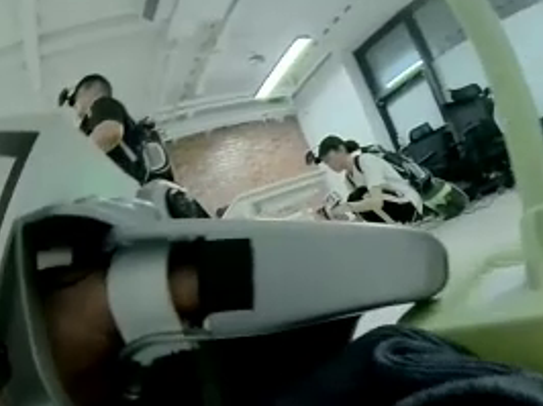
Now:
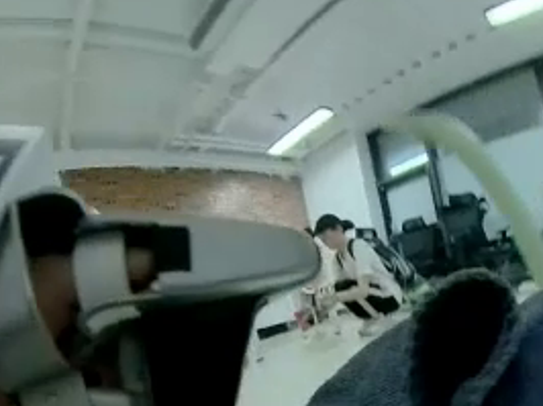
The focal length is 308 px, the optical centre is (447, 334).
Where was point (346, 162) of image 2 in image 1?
[337, 86]
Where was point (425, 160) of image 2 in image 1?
[420, 64]
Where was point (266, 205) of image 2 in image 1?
[267, 150]
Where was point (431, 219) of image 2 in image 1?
[438, 122]
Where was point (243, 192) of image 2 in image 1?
[242, 145]
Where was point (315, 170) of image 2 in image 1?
[308, 103]
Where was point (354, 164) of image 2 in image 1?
[346, 86]
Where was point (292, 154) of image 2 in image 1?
[281, 93]
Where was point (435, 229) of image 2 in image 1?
[444, 132]
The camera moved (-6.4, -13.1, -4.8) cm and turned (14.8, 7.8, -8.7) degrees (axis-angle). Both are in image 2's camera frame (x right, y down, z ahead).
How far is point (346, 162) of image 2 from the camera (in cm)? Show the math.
In image 1: (337, 86)
Lens distortion: too large to triangulate
Estimated depth ~ 395.9 cm
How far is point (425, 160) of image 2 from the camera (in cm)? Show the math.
In image 1: (420, 64)
Lens distortion: too large to triangulate
Estimated depth ~ 375.2 cm
